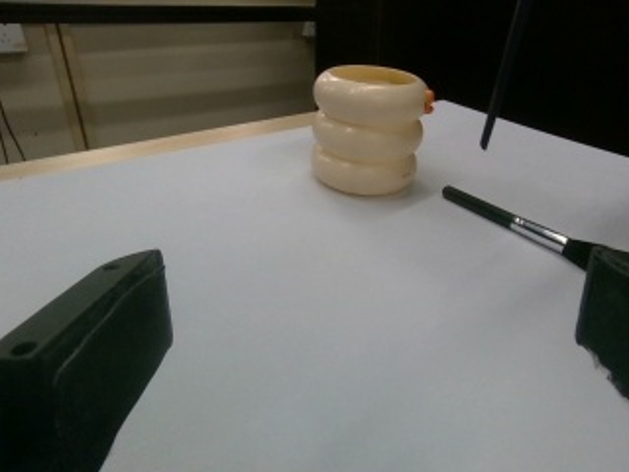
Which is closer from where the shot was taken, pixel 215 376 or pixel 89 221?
pixel 215 376

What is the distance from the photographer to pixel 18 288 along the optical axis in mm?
263

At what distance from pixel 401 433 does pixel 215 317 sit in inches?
4.74

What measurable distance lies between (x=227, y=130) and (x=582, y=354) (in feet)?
1.608

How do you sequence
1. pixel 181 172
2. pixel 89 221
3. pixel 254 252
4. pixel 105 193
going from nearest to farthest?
1. pixel 254 252
2. pixel 89 221
3. pixel 105 193
4. pixel 181 172

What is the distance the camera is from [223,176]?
0.412 metres

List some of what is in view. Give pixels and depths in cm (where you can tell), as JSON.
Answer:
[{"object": "thin dark brush", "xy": [502, 75]}, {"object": "cream ringed holder", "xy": [368, 126], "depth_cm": 35.6}]

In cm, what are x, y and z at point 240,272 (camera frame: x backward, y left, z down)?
(-28.7, 4.9, 2.4)

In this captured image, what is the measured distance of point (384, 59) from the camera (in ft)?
5.031

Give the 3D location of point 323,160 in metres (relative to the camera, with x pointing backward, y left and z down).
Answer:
(-0.389, -0.008, -0.069)

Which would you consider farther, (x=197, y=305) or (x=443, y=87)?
(x=443, y=87)

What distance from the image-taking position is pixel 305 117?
65.5 cm

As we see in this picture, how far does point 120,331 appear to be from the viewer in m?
0.072

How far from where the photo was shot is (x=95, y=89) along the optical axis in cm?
139.1

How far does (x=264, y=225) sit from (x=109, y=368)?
0.271 meters

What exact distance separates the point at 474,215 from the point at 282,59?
5.247 feet

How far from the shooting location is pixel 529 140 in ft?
1.824

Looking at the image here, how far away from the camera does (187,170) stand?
419 mm
